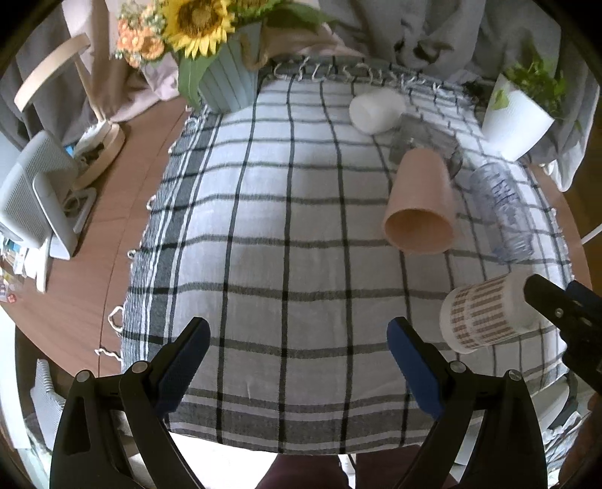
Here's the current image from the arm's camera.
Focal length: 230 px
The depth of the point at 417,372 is 0.07 m.
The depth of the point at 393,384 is 0.18 m.
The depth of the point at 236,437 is 0.16 m.
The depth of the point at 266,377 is 0.19 m.
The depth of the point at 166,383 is 0.06 m.
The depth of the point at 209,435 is 0.16 m.
